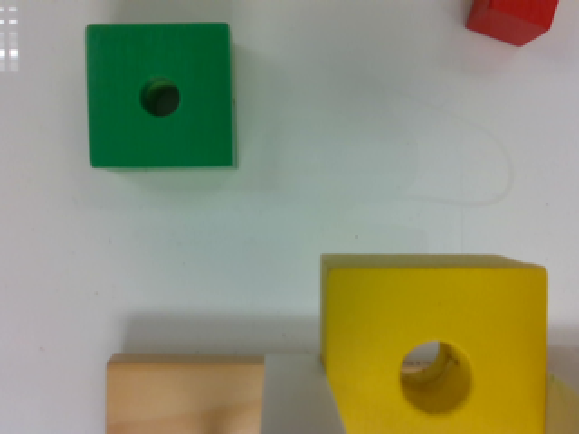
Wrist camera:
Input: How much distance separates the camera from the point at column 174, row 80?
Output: The camera is 0.234 m from the point at column 174, row 80.
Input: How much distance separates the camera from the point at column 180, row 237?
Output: The camera is 0.267 m from the point at column 180, row 237.
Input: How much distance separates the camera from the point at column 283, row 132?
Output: The camera is 0.265 m from the point at column 283, row 132.
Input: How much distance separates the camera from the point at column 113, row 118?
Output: The camera is 0.234 m from the point at column 113, row 118.
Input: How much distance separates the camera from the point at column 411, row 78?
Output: The camera is 0.264 m from the point at column 411, row 78.
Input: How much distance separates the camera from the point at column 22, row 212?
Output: The camera is 0.264 m from the point at column 22, row 212.
